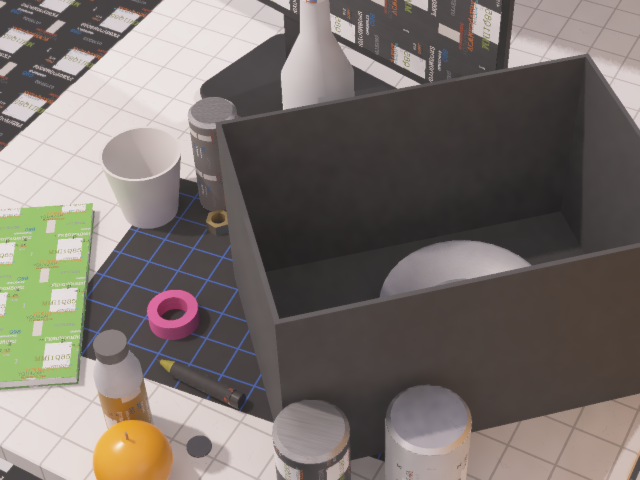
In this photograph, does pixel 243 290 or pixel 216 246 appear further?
pixel 216 246

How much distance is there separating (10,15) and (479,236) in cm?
185.3

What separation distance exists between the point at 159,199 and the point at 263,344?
28.3 cm

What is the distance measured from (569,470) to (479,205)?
0.322m

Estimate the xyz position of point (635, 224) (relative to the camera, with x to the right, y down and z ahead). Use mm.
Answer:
(305, -15, 1148)

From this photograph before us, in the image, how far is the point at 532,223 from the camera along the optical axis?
4.363 feet

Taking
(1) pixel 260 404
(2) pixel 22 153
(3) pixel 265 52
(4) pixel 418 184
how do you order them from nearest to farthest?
(1) pixel 260 404
(4) pixel 418 184
(2) pixel 22 153
(3) pixel 265 52

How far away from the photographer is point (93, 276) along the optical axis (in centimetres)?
129.9

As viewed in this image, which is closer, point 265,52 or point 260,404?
point 260,404

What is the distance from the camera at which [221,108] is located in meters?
1.281

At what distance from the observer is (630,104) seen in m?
1.473

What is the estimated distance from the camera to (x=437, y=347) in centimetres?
103.3

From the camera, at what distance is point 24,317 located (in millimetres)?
1244

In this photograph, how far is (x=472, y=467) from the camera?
111.6 cm

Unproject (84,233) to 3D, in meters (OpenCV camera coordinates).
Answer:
(-0.263, -0.007, 1.327)

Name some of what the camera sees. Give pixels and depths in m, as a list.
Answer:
- cup [141,162]: 1.362 m

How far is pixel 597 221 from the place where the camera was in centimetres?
124.1

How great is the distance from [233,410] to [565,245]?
41.3 centimetres
